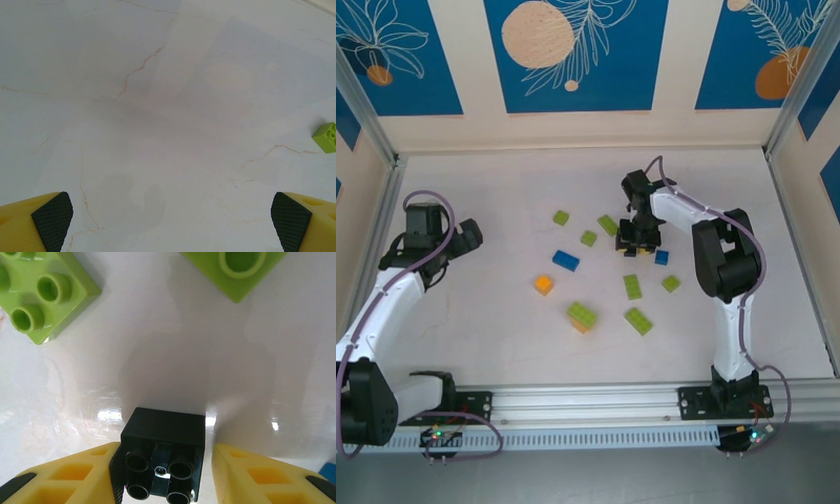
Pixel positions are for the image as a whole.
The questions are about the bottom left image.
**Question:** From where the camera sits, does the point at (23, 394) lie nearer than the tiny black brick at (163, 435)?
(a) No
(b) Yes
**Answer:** a

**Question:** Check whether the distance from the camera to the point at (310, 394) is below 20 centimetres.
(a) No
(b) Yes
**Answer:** b

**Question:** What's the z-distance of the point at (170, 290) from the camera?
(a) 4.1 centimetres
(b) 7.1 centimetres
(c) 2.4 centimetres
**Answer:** b

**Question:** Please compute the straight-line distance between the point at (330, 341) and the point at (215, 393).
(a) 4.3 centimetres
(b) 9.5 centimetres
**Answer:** a

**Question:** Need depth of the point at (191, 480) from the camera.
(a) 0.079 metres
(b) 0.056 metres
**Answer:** a

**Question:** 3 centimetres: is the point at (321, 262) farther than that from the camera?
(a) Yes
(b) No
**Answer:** a

